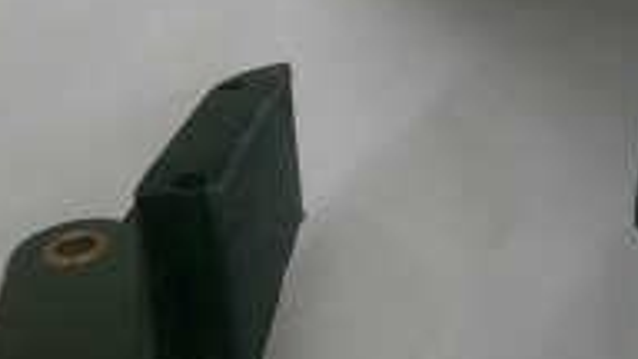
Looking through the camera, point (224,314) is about 3.2 in away.
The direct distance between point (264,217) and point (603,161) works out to 3.2 in.
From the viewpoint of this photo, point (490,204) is 5.4 in away.
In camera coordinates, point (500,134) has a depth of 5.7 in.
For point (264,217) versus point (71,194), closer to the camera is point (264,217).
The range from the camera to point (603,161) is 5.6 in.
